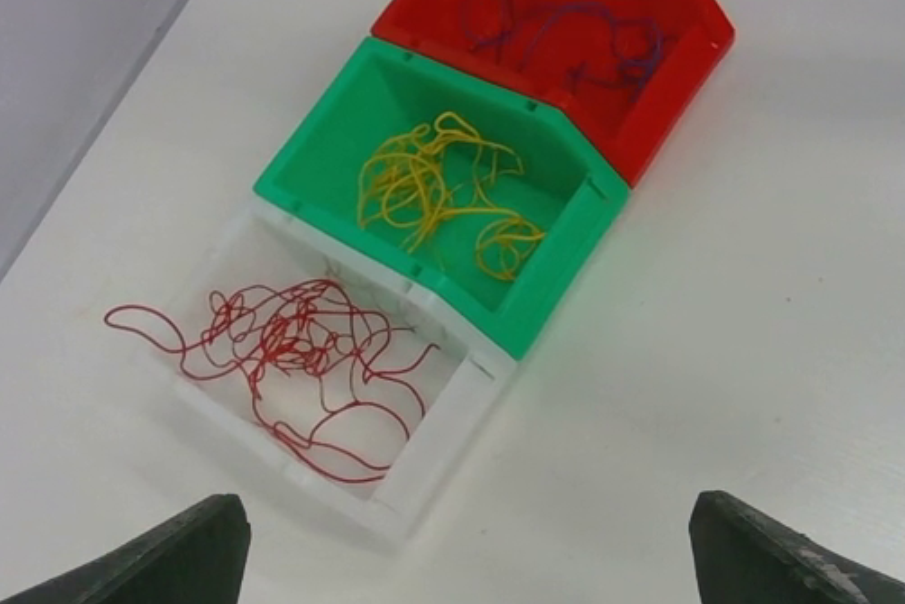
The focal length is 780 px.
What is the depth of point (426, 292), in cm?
40.5
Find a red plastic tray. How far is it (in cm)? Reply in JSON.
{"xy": [536, 31], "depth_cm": 52.4}
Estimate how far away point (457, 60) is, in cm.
44.5
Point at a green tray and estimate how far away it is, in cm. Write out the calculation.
Pixel: (393, 91)
Edges: (321, 97), (583, 264)
Span in pixels = sqrt((583 - 321)^2 + (264 - 97)^2) = 311 px
Actual span ≈ 18.4 cm
Depth = focal length * actual span / span in pixels = 780 * 18.4 / 311 = 46.1 cm
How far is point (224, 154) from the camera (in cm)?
57.3
